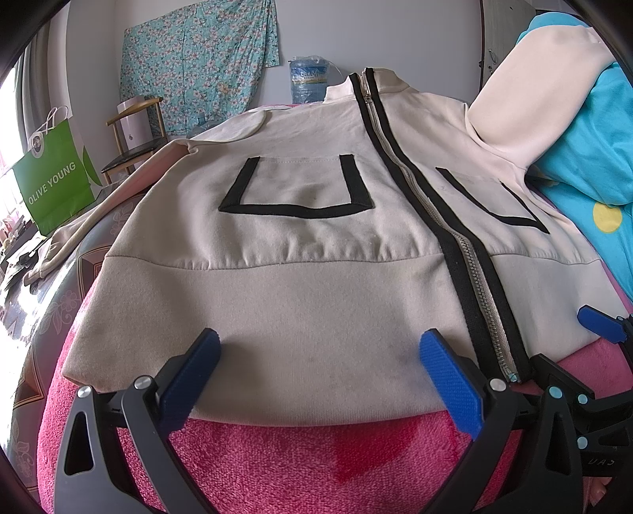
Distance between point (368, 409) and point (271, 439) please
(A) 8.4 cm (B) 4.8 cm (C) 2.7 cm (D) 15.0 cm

B

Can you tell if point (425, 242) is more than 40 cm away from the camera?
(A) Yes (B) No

B

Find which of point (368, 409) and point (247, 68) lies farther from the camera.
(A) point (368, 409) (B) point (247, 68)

B

